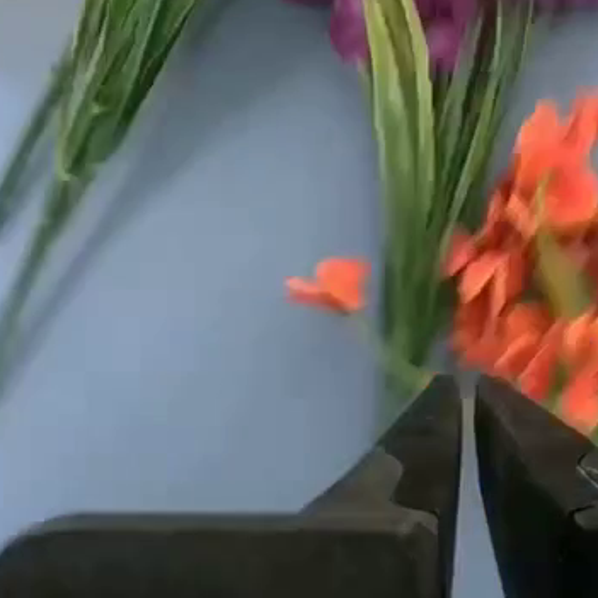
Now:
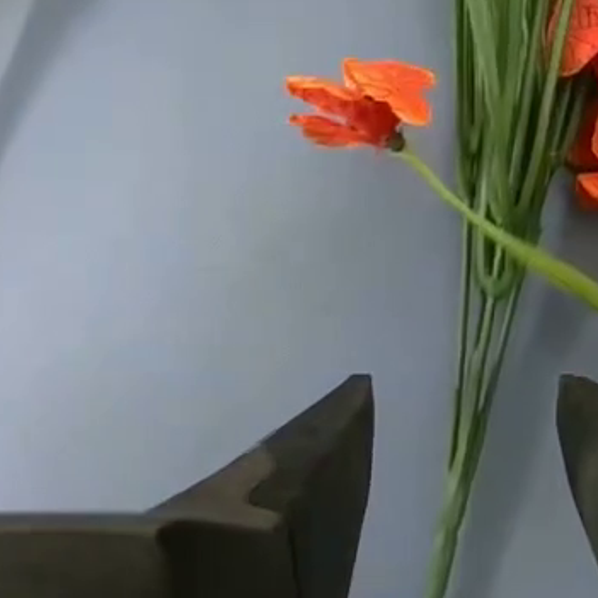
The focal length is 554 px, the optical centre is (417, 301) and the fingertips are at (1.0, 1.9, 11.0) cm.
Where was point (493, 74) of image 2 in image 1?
[401, 270]
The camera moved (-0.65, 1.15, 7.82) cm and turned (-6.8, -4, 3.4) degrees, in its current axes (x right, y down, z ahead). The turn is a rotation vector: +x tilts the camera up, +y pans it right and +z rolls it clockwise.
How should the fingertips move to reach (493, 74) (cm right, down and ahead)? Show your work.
Same point in image 1: (401, 270)
Lens distortion: small
Corrected for the turn = (401, 270) rotated by (6.8, 4, -3.4) degrees = (436, 203)
Disparity in y = 203 - 74 = 129 px
Pixels from centre = 203 - 301 = -98 px
Depth = (focal length * move down - pixels from centre * move ahead) / disparity = (554 * 1.15 - (-98) * 7.82) / 129 = (637.1 - (-766.36)) / 129 = 1403.46 / 129 = 10.9 cm
Right of the camera = (x - centre x) * depth / focal length = (493 - 417) * 10.9 / 554 = 1.5 cm
Down from the camera = (y - centre y) * depth / focal length = (74 - 301) * 10.9 / 554 = -4.5 cm
Offset = (right, down, depth) - fingertips = (1.5, -4.5, 10.9) - (1.0, 1.9, 11.0) = (0.5, -6.4, -0.1) cm
Would the fingertips close on that exact spot? no
